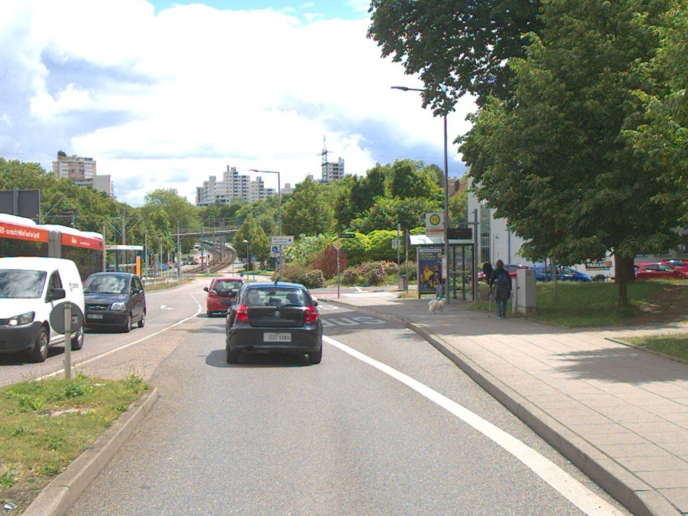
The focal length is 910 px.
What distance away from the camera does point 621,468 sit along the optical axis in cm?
677

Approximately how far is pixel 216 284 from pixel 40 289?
16.0 metres

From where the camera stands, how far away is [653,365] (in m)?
13.4

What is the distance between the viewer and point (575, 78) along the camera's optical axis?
22.9 meters

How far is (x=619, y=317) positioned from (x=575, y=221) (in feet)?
8.30

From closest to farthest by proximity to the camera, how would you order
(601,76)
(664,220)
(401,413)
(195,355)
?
(401,413) → (195,355) → (601,76) → (664,220)

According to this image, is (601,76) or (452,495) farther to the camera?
(601,76)

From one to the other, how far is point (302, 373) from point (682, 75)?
7550 millimetres

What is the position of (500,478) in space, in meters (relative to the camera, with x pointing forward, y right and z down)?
(7.00, 1.21, 1.63)

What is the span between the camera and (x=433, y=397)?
11694 mm

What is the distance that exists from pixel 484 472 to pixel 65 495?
320cm

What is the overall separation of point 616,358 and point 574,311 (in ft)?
37.0

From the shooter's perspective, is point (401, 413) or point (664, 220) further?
point (664, 220)

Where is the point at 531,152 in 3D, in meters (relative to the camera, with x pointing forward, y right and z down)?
(23.56, 4.82, -2.60)

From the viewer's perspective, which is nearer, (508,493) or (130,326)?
(508,493)

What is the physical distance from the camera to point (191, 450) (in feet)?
26.9

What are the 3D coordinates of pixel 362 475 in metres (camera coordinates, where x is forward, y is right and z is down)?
(7.15, 0.15, 1.63)

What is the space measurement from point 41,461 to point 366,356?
11.5 m

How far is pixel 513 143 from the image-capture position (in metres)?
24.4

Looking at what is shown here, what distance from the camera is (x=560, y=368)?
13.5 m

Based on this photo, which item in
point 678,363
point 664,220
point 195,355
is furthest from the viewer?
point 664,220

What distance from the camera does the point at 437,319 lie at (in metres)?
26.5

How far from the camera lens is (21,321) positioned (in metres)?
15.9
